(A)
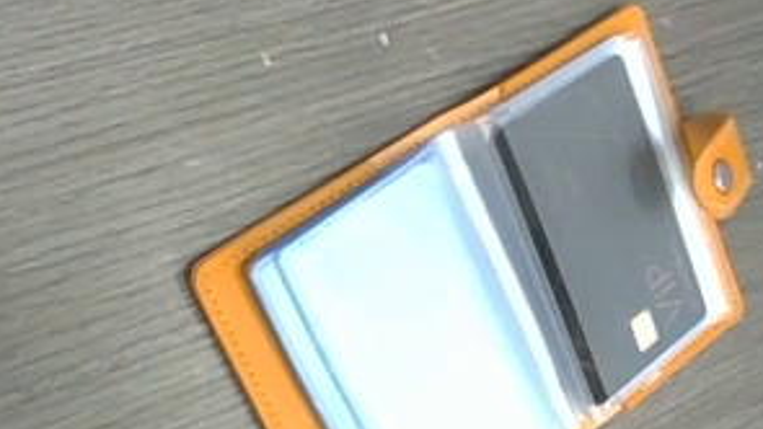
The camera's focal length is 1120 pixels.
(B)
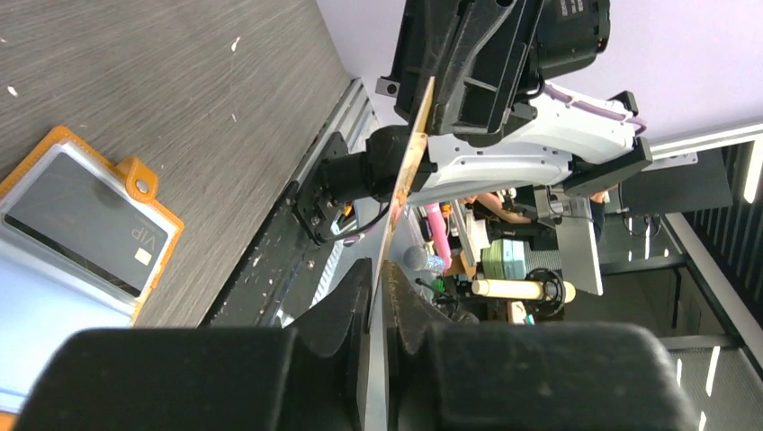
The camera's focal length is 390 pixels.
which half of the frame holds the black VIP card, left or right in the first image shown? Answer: Right
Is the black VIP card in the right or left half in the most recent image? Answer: Left
